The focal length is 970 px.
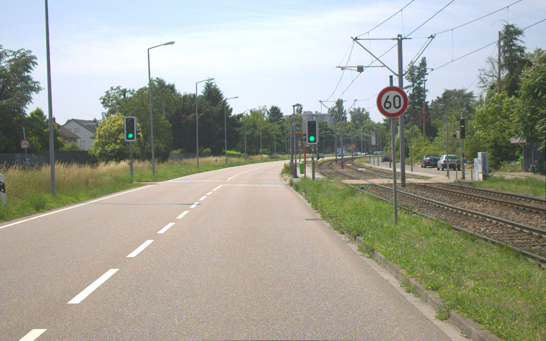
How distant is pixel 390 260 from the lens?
13026mm

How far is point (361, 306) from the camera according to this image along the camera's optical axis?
9475 mm

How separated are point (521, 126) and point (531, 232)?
5532 centimetres

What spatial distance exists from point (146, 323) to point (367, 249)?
7.16 m

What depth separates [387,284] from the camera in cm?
1115

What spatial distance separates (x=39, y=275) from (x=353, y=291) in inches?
154

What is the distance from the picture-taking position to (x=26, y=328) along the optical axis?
26.9ft

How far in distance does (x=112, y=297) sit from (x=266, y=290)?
5.52 feet

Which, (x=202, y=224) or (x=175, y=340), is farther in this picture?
(x=202, y=224)

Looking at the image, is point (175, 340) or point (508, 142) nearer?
point (175, 340)

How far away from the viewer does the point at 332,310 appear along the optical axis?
921 cm

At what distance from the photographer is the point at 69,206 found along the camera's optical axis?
27.0 m

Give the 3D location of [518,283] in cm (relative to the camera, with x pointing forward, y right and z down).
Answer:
(1039, 263, 123)

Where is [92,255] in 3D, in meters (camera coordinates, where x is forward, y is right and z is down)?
(14.28, -2.61, 1.28)

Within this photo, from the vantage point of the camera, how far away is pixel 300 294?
10328 millimetres

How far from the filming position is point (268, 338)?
25.7ft

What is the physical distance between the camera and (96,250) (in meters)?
14.9

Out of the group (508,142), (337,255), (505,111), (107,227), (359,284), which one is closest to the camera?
(359,284)

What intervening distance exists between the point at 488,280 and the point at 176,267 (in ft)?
13.6

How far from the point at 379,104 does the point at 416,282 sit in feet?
25.3

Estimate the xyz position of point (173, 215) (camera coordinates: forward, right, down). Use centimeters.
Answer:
(2333, -234, 115)

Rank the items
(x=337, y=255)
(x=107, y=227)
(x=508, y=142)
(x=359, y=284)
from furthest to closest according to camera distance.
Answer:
(x=508, y=142) > (x=107, y=227) > (x=337, y=255) > (x=359, y=284)
